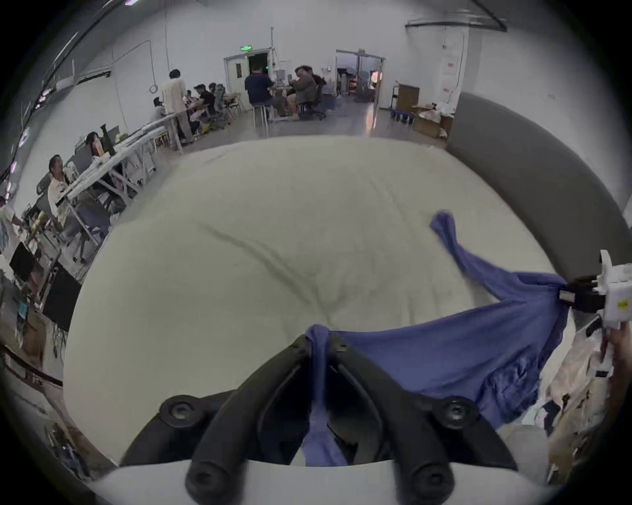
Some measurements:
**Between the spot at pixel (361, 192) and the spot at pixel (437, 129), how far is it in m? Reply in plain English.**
roughly 4.510 m

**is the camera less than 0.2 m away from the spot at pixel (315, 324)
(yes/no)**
no

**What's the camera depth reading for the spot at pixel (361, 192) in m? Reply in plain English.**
I'd estimate 0.585 m.

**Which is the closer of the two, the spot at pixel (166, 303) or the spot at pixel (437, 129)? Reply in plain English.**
The spot at pixel (166, 303) is nearer.

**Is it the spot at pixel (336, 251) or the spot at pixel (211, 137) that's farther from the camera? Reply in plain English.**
The farther one is the spot at pixel (211, 137).

